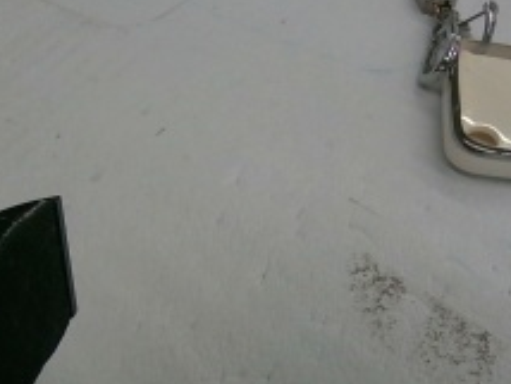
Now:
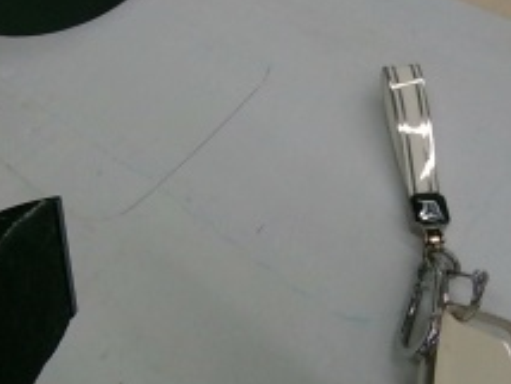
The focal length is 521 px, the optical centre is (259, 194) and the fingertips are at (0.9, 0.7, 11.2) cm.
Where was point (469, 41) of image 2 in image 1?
out of view
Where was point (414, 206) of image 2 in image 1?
out of view
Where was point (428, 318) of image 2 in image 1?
[447, 47]
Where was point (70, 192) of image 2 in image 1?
[103, 10]
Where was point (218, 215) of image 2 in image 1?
[243, 15]
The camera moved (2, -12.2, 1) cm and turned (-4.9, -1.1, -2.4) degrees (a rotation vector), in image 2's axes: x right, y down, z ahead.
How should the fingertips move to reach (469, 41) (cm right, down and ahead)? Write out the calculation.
Same point in image 1: out of view, so can't triangulate
Estimated depth ≈ 29.1 cm
Right of the camera = (x - centre x) × depth / focal length = (469 - 259) × 29.1 / 521 = 11.7 cm
Down from the camera = (y - centre y) × depth / focal length = (41 - 194) × 29.1 / 521 = -8.5 cm
From the fingertips = (right, down, depth) - fingertips = (11.7, -8.5, 29.1) - (0.9, 0.7, 11.2) = (10.8, -9.2, 17.9) cm
Would the fingertips close on that exact spot? no
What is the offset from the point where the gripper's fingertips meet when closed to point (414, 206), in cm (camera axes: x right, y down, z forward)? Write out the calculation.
Same point in image 1: out of view, so can't triangulate
Estimated depth ≈ 22.7 cm
Right of the camera = (x - centre x) × depth / focal length = (414 - 259) × 22.7 / 521 = 6.8 cm
Down from the camera = (y - centre y) × depth / focal length = (206 - 194) × 22.7 / 521 = 0.5 cm
From the fingertips = (right, down, depth) - fingertips = (6.8, 0.5, 22.7) - (0.9, 0.7, 11.2) = (5.9, -0.2, 11.5) cm
Would the fingertips close on that exact spot? no
